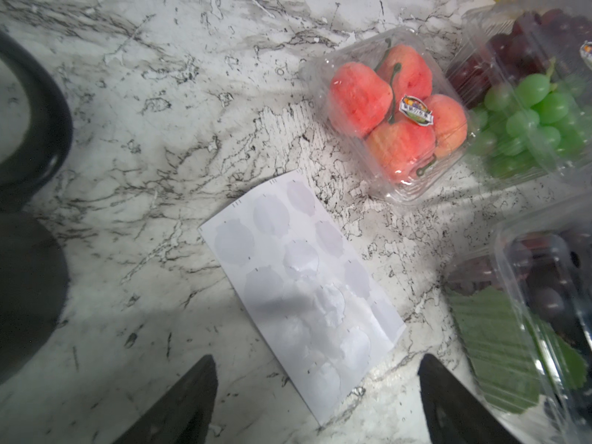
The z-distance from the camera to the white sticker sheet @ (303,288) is 5 inches.
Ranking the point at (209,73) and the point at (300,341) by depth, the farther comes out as the point at (209,73).
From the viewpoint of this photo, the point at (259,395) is 5 inches away.
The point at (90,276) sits 5 inches from the camera.
